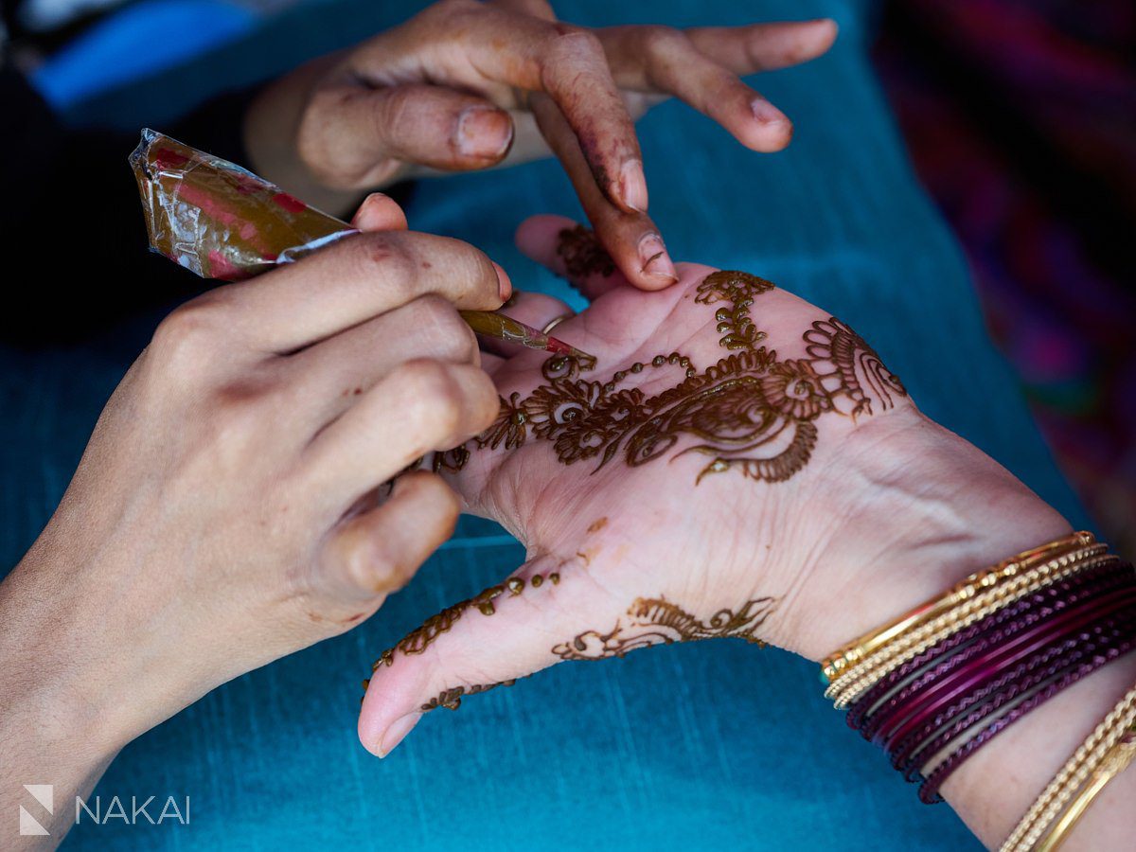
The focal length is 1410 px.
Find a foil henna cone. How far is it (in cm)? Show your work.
Position in the image: (256, 226)
Opposite edges: (130, 161), (593, 363)
Size in pixels = sqrt((593 - 130)^2 + (363 - 161)^2) = 505 px
Real size: about 11.2 cm
Depth = focal length * real size / size in pixels = 1410 * 11.2 / 505 = 31.3 cm
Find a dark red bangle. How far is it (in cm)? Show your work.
Position in the image: (965, 644)
Opposite edges: (846, 719), (1117, 560)
Size in pixels = sqrt((1117 - 846)^2 + (719 - 560)^2) = 314 px
Real size: about 6.8 cm
Depth = focal length * real size / size in pixels = 1410 * 6.8 / 314 = 30.5 cm
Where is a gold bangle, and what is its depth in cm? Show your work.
Position in the image: (959, 619)
Opposite edges: (825, 694), (1102, 544)
Size in pixels = sqrt((1102 - 825)^2 + (694 - 544)^2) = 315 px
Real size: about 6.8 cm
Depth = focal length * real size / size in pixels = 1410 * 6.8 / 315 = 30.4 cm
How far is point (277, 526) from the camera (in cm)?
28.7
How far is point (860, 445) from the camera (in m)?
0.333
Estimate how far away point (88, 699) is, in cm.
30.8
